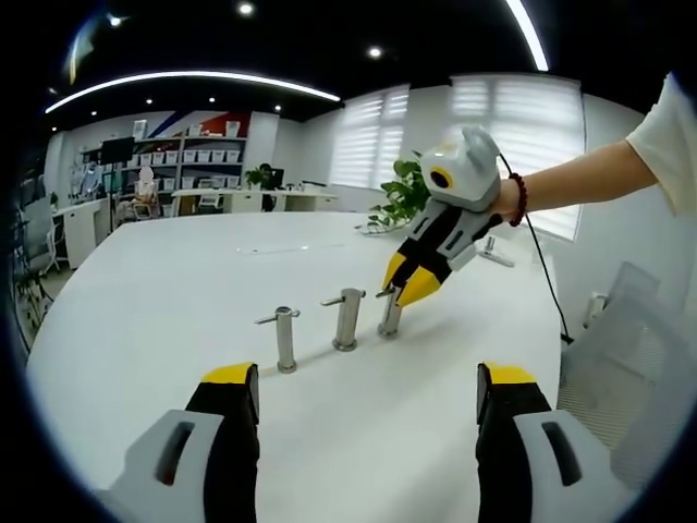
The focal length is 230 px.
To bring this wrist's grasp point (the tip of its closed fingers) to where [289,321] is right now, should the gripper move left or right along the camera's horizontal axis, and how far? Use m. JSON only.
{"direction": "left", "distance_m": 0.062}

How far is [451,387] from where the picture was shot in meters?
0.192

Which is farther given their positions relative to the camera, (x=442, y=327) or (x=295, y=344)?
(x=442, y=327)

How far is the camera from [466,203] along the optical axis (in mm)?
212

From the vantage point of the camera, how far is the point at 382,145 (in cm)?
331.1

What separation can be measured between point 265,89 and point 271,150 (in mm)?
1584

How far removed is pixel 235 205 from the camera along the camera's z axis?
2548mm

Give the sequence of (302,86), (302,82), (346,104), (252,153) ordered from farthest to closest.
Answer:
(252,153)
(346,104)
(302,82)
(302,86)

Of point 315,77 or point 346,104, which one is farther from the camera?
point 346,104

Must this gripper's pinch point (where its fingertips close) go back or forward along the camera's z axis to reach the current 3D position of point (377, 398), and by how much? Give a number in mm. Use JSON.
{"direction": "forward", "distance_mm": 59}

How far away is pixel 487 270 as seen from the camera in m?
0.636

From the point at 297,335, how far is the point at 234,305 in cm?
10.4

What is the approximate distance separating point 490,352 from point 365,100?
457.8cm

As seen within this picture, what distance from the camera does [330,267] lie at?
463 mm

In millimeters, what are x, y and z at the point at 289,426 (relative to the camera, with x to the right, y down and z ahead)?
(-54, 118, 133)

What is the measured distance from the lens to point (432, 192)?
249 mm

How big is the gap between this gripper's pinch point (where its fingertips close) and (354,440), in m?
0.070

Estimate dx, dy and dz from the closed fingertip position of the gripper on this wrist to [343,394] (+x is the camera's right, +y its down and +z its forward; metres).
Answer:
(-0.020, 0.052, 0.059)

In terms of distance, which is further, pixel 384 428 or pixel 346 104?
pixel 346 104

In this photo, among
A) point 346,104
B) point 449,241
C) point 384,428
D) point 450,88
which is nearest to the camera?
point 384,428

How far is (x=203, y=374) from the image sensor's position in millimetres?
152

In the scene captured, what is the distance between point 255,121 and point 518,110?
529.3cm

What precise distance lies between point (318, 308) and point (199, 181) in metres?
5.134

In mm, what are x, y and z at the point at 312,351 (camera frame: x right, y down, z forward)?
(-53, 88, 222)

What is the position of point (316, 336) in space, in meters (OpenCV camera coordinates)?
(-0.053, 0.079, 0.247)

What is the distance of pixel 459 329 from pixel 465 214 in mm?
166

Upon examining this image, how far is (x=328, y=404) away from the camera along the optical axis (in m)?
0.161
